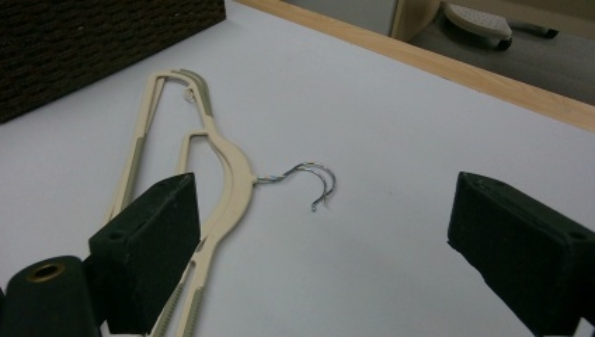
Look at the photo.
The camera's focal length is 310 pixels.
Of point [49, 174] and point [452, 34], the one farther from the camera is point [452, 34].
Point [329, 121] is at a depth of 36 centimeters.
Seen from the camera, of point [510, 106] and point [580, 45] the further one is point [580, 45].
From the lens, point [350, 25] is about 56 centimeters away.
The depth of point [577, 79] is 143 centimeters.
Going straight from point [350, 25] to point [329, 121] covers 29 centimeters.
